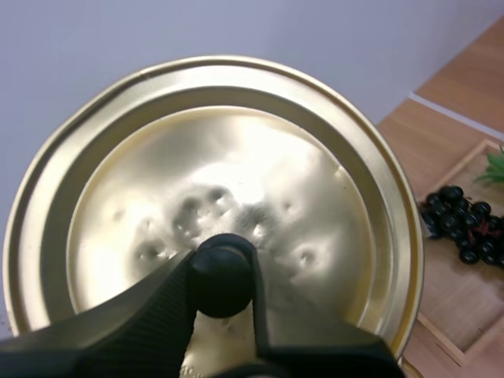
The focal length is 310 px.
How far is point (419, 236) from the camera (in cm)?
13.5
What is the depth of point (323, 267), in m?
0.14
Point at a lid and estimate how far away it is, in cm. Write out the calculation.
Pixel: (197, 149)
Opposite edges: (20, 188), (415, 213)
Size in pixels = √((415 − 20)² + (213 − 188)²) = 396 px
Physical size ≈ 17.4 cm
Distance = focal length × physical size ÷ size in pixels = 310 × 17.4 ÷ 396 = 13.6 cm
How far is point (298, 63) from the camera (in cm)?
35.1
